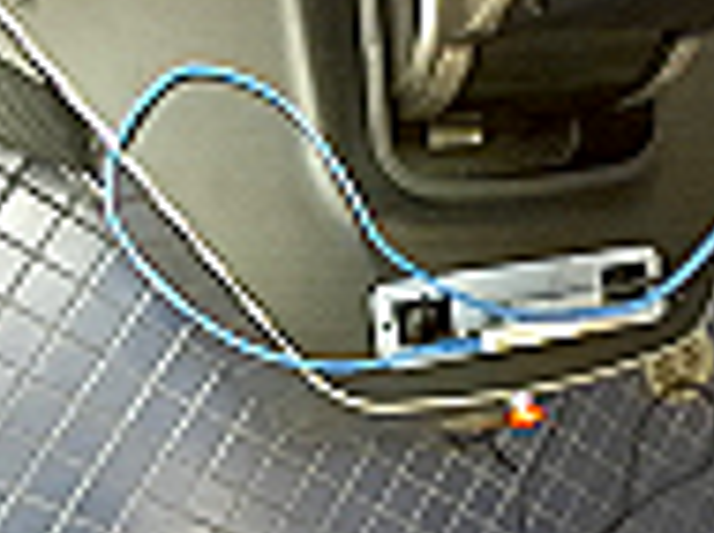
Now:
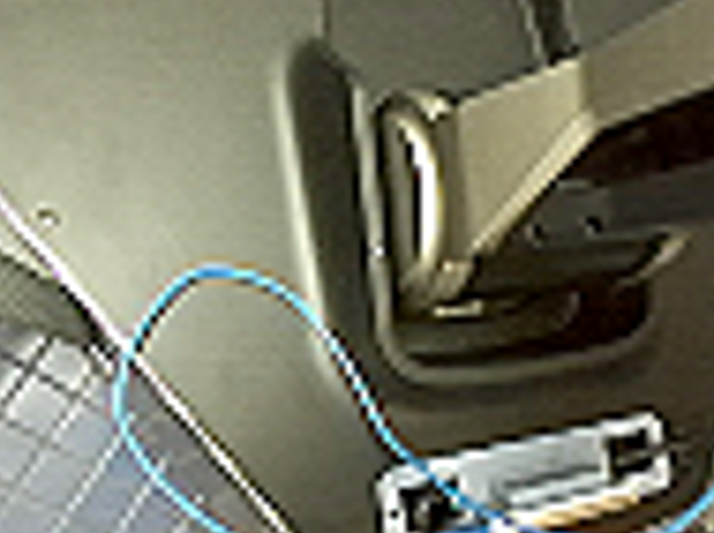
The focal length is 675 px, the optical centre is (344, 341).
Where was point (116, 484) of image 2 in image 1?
[108, 302]
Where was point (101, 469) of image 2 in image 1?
[93, 285]
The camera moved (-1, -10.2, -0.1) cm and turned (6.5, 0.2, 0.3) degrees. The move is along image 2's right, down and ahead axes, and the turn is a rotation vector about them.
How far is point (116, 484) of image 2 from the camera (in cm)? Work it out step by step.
Match in image 1: (108, 302)
Lens distortion: small
With the camera's turn undone = (108, 302) rotated by (-6.5, -0.2, -0.3) degrees = (105, 380)
Shift in y = 380 - 484 = -104 px
Pixels from centre = 380 - 341 = 39 px
Depth = (focal length * move down - pixels from centre * move ahead) / shift = (675 * (-10.2) - 39 * (-0.1)) / (-104) = (-6885 - (-3.9)) / (-104) = -6881.1 / (-104) = 66.2 cm
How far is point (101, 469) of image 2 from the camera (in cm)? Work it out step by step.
Match in image 1: (93, 285)
Lens distortion: small
With the camera's turn undone = (93, 285) rotated by (-6.5, -0.2, -0.3) degrees = (91, 363)
Shift in y = 363 - 469 = -106 px
Pixels from centre = 363 - 341 = 22 px
Depth = (focal length * move down - pixels from centre * move ahead) / shift = (675 * (-10.2) - 22 * (-0.1)) / (-106) = (-6885 - (-2.2)) / (-106) = -6882.8 / (-106) = 64.9 cm
